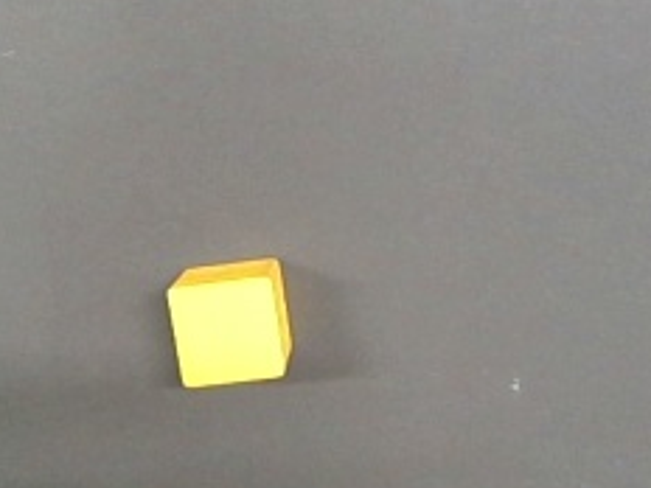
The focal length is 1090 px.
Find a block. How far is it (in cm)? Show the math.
Location: (231, 318)
Edges: (174, 330), (288, 316)
Apparent span = √((288 − 174)² + (330 − 316)²) = 115 px
Physical span ≈ 5.5 cm
Depth = focal length × physical span / apparent span = 1090 × 5.5 / 115 = 52.1 cm
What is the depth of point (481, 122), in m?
0.539
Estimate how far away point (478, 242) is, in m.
0.551
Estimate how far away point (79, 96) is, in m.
0.552
